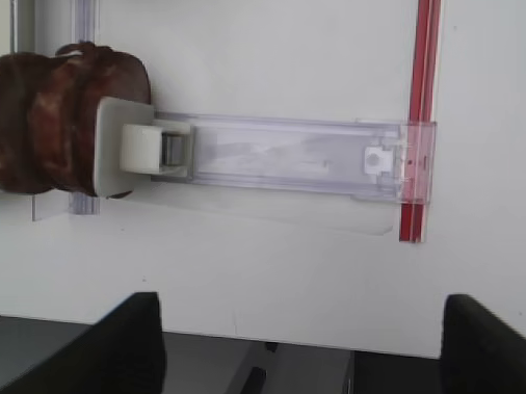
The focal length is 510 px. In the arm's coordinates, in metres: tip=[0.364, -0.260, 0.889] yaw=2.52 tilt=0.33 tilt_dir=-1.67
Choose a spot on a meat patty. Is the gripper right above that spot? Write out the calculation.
Meat patty: pixel (3, 94)
Spot straight below the gripper: (344, 236)
Gap right in the picture ~ -0.123 m
Gap up in the picture ~ 0.062 m
Picture right, in the arm's axes = (cos(yaw), sin(yaw)) = (cos(2.52), sin(2.52)) = (-0.813, 0.582)
Picture up, in the arm's axes = (-sin(yaw), cos(yaw)) = (-0.582, -0.813)
Move = gap right * picture right + gap up * picture up = -0.123 * (-0.813, 0.582) + 0.062 * (-0.582, -0.813) = (0.064, -0.122) m
New position = tip + move = (0.364, -0.260) + (0.064, -0.122) = (0.428, -0.382) m
Length of the move = sqrt(0.064**2 + (-0.122)**2) = 0.138 m
Lined up (within 0.02 m)? 0.138 >= 0.02, so no
